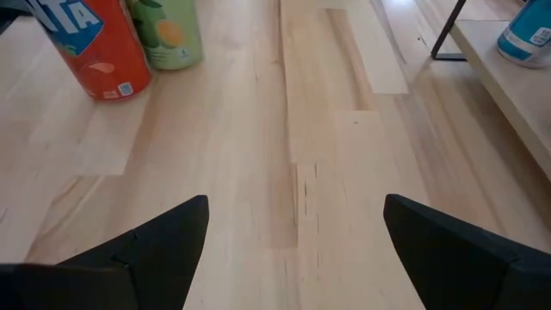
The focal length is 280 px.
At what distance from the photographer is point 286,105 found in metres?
0.282

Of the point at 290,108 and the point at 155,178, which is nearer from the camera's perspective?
the point at 155,178

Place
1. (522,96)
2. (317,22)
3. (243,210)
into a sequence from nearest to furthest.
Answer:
(243,210)
(522,96)
(317,22)

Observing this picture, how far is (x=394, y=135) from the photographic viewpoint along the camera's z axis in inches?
10.47

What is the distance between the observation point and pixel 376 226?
21.2 cm

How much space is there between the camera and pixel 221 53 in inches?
12.87

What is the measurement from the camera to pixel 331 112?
0.918 ft

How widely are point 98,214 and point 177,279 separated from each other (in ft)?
0.540

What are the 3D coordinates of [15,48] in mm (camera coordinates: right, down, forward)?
(-296, -124, 317)

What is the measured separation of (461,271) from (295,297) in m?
0.134

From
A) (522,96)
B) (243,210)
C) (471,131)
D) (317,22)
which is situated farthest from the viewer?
(317,22)

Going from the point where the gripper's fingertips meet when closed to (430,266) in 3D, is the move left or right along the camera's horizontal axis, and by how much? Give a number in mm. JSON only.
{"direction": "right", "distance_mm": 35}

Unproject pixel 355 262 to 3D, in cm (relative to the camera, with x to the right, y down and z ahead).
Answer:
(5.8, 7.5, 19.6)

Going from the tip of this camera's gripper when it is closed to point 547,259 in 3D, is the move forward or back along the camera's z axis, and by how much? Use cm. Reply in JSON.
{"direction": "back", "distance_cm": 5.1}

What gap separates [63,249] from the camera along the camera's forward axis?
0.192 meters

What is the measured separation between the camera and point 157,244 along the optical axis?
0.225ft

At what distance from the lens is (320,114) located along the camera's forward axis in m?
0.278

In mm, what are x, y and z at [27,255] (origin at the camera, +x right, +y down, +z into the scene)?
(-169, 67, 189)

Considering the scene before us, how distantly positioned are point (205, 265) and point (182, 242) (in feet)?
0.395

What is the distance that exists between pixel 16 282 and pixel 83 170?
0.229 meters

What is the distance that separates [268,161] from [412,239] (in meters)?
0.164

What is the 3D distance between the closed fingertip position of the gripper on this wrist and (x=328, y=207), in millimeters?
117

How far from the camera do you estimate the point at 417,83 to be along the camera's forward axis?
312 mm

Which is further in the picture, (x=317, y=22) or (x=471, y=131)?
(x=317, y=22)

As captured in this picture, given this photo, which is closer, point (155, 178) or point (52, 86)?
point (155, 178)

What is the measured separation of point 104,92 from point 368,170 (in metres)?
0.251

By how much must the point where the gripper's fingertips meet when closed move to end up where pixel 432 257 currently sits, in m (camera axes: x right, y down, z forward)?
(0.035, 0.010, -0.030)
